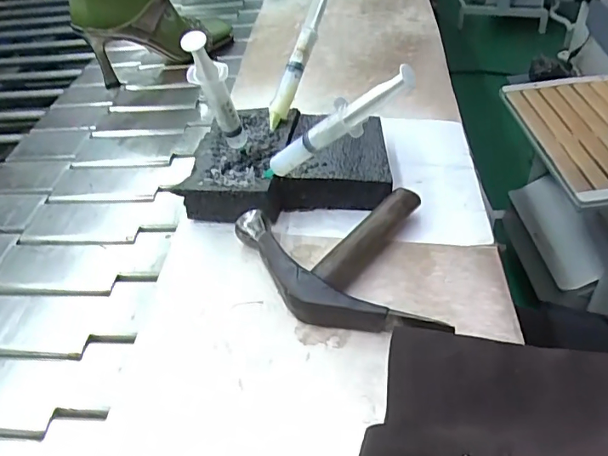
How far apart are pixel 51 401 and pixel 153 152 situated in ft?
1.098

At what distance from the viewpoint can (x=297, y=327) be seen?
32.7cm

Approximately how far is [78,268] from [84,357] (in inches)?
4.07

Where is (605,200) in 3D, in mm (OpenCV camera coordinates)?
(471, -43, 777)

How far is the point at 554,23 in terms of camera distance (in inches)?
87.09

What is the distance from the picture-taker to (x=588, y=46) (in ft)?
5.638

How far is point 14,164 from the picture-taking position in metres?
0.613

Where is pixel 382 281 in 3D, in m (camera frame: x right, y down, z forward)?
(0.054, 0.037, 0.344)

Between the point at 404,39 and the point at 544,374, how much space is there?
470 millimetres

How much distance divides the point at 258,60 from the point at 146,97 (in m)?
0.196

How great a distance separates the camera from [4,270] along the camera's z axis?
1.556 feet

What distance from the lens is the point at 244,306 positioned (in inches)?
13.43

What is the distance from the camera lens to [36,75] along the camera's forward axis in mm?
846

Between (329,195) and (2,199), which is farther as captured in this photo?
(2,199)

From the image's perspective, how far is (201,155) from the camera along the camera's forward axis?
1.395ft

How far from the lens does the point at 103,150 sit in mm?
629

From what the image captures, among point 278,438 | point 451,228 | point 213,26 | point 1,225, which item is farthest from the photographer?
point 213,26

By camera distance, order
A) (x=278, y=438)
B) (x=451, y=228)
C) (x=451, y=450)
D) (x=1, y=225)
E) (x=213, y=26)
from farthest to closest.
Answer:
1. (x=213, y=26)
2. (x=1, y=225)
3. (x=451, y=228)
4. (x=278, y=438)
5. (x=451, y=450)

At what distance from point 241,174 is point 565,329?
355mm

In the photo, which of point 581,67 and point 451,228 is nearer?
point 451,228

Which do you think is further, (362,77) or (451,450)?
(362,77)

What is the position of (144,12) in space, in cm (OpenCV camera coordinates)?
(-22.4, -30.4, 69.9)

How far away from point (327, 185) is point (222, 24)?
55.8cm
